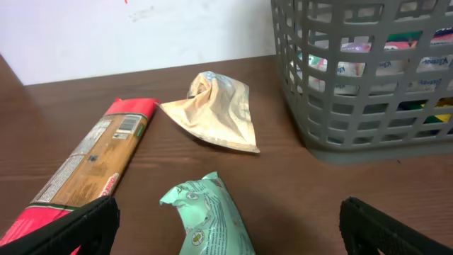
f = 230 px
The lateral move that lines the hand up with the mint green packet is 1.0 cm left.
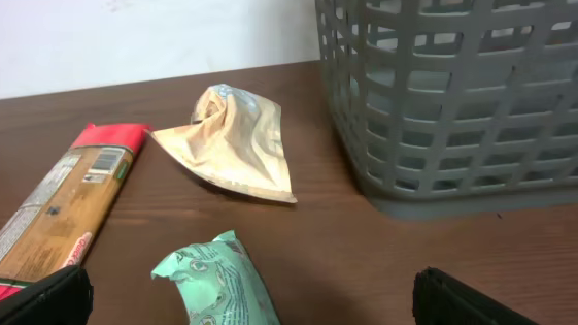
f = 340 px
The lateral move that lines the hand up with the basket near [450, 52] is 11.7 cm right.
